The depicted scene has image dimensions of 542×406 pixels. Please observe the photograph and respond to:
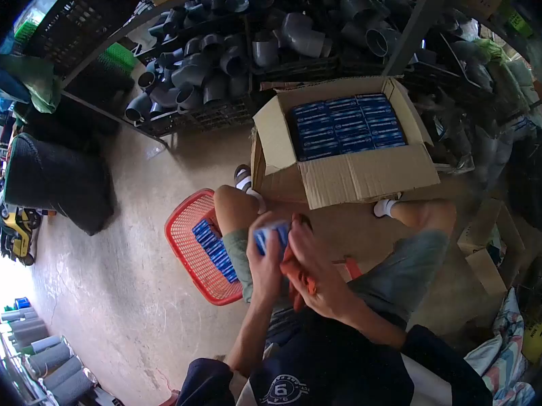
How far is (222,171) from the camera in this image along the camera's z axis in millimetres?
1088

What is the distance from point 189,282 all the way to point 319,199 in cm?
93.4

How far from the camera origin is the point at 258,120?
0.578 m

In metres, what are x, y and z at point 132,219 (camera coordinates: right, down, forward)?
(-0.910, 0.105, 1.139)

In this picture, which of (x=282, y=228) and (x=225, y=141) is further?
(x=225, y=141)

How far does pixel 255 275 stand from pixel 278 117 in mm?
386

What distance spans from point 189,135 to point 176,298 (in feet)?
3.163

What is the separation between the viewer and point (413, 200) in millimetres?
630

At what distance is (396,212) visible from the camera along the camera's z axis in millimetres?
705

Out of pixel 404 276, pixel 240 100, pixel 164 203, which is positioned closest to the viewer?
pixel 404 276

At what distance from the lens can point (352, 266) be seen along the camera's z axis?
77.2cm

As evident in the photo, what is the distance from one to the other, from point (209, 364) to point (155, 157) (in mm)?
1203

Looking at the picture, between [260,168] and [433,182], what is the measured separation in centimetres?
51.2

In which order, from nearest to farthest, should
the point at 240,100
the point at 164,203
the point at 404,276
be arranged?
1. the point at 404,276
2. the point at 240,100
3. the point at 164,203

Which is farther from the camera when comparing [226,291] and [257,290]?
[226,291]

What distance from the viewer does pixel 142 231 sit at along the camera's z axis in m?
1.113

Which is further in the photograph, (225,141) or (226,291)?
(225,141)

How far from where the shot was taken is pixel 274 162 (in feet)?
1.739

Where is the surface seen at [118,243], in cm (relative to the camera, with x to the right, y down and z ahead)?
(-108.4, 28.0, 116.3)

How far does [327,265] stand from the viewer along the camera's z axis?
300 millimetres

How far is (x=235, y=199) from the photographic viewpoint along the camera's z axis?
522 millimetres

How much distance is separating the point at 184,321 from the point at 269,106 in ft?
3.918

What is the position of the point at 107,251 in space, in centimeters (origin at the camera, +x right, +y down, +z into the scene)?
(-126.3, 36.6, 119.9)
